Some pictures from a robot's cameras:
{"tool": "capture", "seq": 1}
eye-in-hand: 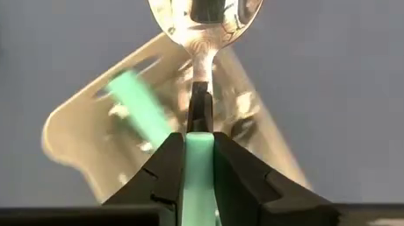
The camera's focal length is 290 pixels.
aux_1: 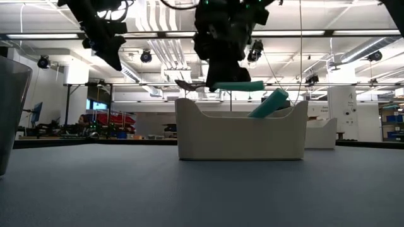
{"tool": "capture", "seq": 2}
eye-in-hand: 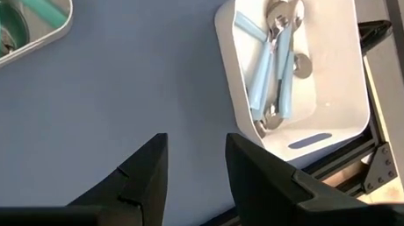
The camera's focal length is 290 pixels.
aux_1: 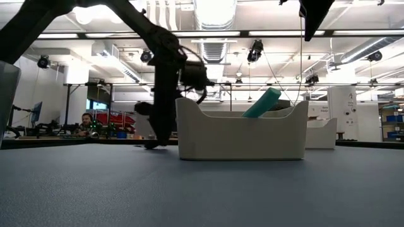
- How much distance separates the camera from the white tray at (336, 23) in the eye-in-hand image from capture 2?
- About 34.6 centimeters from the camera.
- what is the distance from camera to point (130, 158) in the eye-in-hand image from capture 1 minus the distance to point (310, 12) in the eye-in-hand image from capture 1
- 5.0 centimeters, approximately.
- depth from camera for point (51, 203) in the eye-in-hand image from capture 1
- 29.8 centimeters or so.
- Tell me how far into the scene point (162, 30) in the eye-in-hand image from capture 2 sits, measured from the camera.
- Roughly 34.0 centimeters from the viewpoint.
